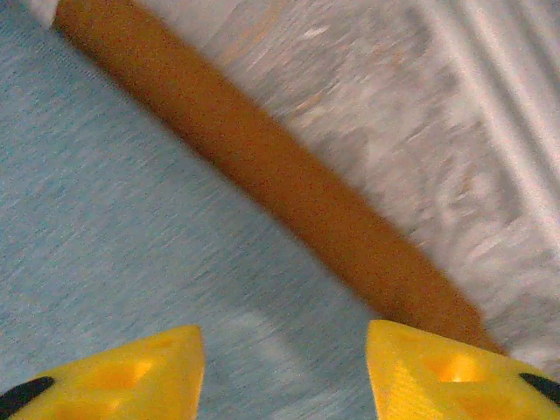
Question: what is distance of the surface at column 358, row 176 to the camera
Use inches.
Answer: That's 6.9 inches.

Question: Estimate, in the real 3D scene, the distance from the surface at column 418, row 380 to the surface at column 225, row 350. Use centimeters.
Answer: About 15.2 centimeters, straight-line.

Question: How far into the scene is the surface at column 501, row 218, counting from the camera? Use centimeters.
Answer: Roughly 16.8 centimeters from the viewpoint.

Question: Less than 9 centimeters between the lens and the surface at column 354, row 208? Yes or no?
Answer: No

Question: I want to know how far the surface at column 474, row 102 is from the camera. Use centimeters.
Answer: Approximately 16.3 centimeters.

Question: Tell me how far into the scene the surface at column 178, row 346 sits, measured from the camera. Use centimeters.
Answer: About 7.6 centimeters.

